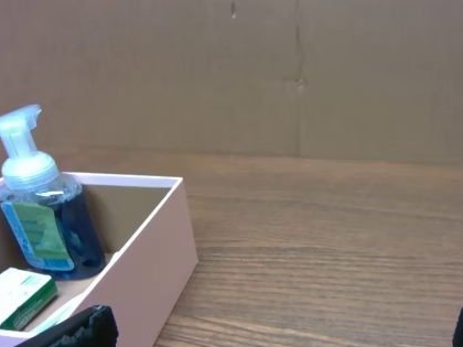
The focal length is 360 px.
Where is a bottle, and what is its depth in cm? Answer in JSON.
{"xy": [39, 196], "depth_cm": 32.6}
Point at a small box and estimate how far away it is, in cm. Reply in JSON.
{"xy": [142, 252], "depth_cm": 27.3}
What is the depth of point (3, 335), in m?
0.188
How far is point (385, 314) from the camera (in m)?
0.323
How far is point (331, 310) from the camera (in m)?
0.330
